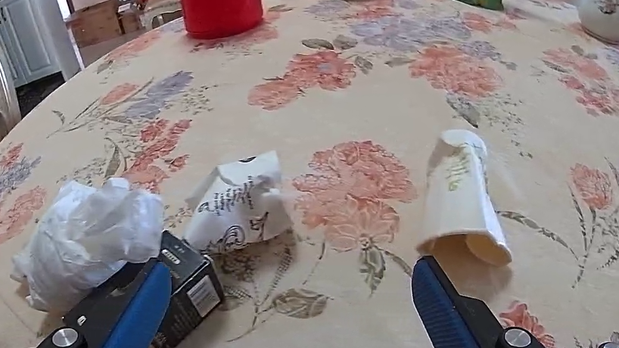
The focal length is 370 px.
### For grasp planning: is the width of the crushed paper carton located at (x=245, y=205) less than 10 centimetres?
yes

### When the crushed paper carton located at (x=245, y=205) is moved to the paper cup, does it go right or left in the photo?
right

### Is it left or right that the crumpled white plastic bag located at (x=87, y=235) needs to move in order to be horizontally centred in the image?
right

